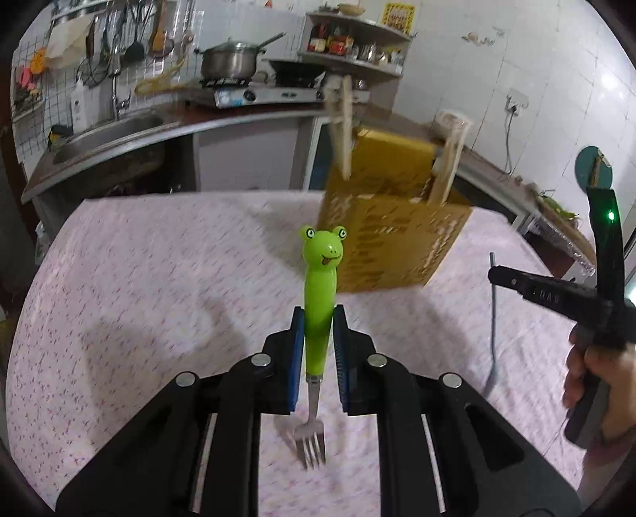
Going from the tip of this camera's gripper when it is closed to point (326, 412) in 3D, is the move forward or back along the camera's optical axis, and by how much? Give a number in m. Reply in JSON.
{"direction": "forward", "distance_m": 0.047}

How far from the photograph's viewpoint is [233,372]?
0.232 feet

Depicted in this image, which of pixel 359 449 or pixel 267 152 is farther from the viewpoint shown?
pixel 267 152

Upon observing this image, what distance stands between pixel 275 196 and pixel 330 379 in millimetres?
290

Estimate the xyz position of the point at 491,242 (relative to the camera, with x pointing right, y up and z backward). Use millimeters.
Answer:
(388, 24, -447)

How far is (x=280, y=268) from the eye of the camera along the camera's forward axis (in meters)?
0.281

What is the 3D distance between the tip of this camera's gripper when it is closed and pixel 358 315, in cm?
13.9

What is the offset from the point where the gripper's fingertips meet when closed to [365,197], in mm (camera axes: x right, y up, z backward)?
(39, 80, -60)

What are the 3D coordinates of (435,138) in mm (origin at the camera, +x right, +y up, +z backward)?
(681, 661, -1187)

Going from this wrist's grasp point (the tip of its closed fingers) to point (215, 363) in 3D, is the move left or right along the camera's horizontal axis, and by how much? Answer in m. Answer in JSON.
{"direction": "left", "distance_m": 0.089}

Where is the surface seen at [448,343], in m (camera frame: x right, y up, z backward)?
(0.157, -0.107, -0.250)

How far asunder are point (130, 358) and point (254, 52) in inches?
43.52

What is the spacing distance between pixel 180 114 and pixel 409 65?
1.550m

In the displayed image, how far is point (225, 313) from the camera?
22.5 cm

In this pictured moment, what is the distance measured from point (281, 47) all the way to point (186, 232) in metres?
1.560

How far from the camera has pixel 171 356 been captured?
17.7 centimetres

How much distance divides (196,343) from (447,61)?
1.926 m

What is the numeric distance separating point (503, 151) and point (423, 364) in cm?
165.2

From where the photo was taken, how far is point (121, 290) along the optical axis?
20.6 cm

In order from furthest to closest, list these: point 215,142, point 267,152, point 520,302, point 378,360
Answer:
1. point 267,152
2. point 215,142
3. point 520,302
4. point 378,360

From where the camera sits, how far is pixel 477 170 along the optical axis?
3.008 ft

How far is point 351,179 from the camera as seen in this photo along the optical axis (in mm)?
261

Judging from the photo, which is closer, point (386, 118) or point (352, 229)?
point (352, 229)

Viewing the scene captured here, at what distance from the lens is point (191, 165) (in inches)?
29.60

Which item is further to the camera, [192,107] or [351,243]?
[192,107]

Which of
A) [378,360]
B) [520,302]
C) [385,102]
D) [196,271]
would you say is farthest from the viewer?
[385,102]

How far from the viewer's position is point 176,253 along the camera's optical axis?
10.34 inches
